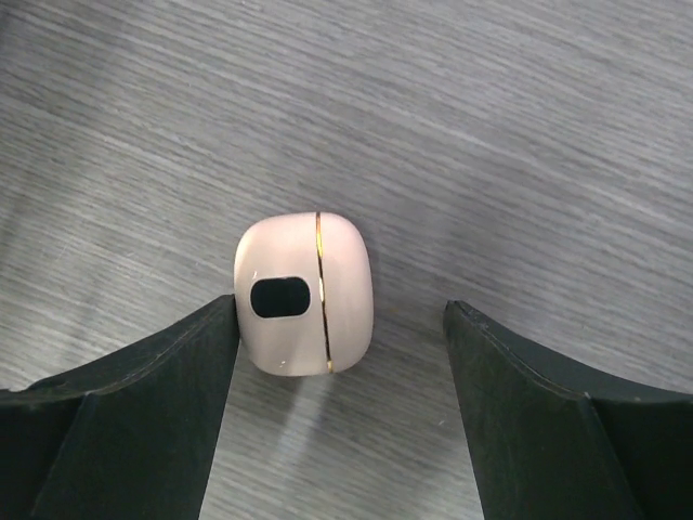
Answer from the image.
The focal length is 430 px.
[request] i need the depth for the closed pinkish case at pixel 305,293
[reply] 13.5 centimetres
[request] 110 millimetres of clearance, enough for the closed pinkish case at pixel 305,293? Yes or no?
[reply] yes
